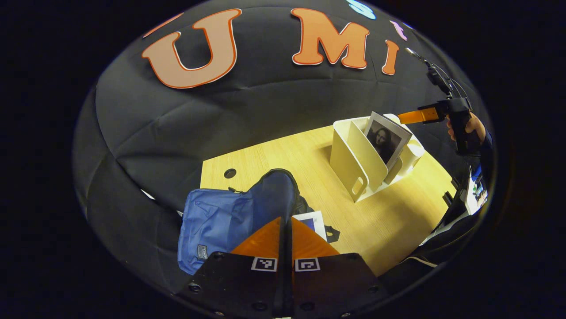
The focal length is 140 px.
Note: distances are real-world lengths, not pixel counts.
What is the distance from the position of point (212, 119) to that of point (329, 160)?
508mm

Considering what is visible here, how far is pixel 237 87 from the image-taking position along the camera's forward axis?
0.401 m

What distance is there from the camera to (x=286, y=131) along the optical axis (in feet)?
2.164

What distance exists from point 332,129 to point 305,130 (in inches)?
6.21

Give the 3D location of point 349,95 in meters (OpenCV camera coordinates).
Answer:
(0.325, -0.363, 0.547)

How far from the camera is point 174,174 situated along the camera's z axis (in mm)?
546

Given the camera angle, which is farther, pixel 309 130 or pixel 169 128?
pixel 309 130

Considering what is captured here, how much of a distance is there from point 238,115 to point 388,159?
1.859 feet

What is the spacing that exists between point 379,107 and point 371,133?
466 millimetres

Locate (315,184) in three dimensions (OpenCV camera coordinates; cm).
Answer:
(12.4, 8.7, 49.6)

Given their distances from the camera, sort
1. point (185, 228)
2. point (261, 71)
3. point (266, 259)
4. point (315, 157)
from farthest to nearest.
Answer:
1. point (315, 157)
2. point (261, 71)
3. point (185, 228)
4. point (266, 259)

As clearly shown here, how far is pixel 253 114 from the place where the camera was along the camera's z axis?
525 mm

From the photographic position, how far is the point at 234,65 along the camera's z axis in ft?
1.050

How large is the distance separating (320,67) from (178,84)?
0.503 m

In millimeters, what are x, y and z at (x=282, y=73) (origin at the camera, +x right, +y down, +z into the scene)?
(5, -349, 397)

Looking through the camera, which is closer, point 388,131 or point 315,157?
point 388,131

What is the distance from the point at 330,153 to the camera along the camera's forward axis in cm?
59.4

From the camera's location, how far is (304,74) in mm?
415

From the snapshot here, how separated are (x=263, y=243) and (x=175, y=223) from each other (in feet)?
2.635

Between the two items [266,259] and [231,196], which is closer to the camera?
[266,259]

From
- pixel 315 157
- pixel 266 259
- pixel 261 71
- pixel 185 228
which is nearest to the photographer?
pixel 266 259

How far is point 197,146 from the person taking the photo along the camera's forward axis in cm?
54.4

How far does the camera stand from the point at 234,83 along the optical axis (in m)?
0.384
